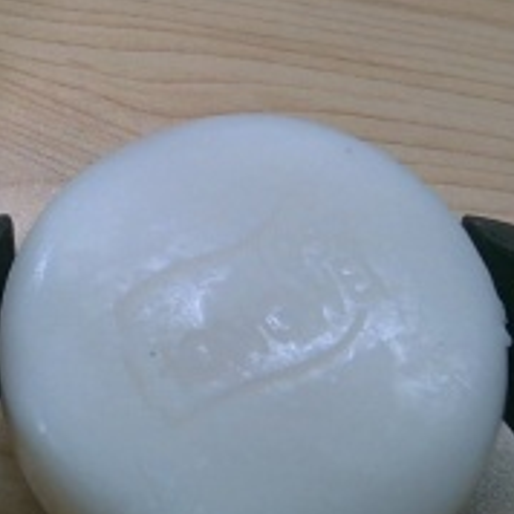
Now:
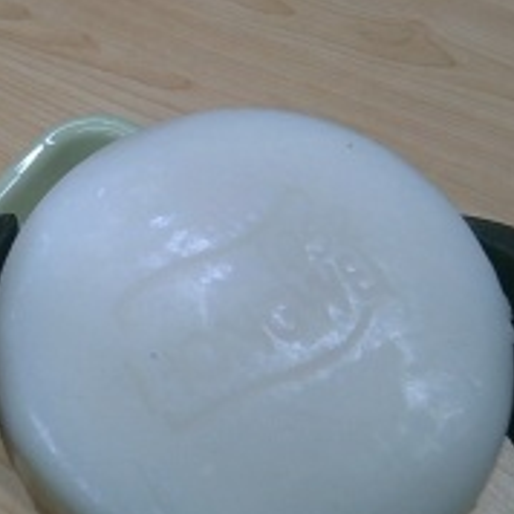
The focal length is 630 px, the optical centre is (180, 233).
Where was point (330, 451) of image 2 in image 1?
moved
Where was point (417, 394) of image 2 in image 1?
moved
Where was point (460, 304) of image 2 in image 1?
moved
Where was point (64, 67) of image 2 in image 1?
out of view
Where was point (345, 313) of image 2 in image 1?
moved
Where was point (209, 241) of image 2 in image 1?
moved
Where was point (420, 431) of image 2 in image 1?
moved
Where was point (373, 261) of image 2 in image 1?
moved
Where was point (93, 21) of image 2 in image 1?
out of view
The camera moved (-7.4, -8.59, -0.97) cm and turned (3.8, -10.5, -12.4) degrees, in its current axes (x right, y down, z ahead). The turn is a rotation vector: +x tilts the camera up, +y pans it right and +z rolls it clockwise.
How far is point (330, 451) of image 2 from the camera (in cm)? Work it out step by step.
Match in image 1: it moved, so can't triangulate
Estimated depth ~ 6.3 cm
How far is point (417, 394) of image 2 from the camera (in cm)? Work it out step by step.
Match in image 1: it moved, so can't triangulate
Estimated depth ~ 6.6 cm
